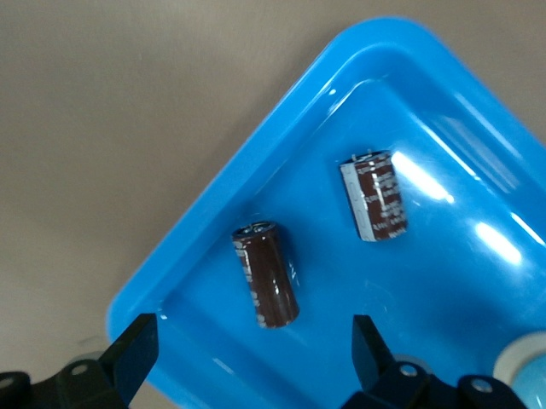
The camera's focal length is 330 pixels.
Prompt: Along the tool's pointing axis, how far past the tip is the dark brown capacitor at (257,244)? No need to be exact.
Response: 3 cm

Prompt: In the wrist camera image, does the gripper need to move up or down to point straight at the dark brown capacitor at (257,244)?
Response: up

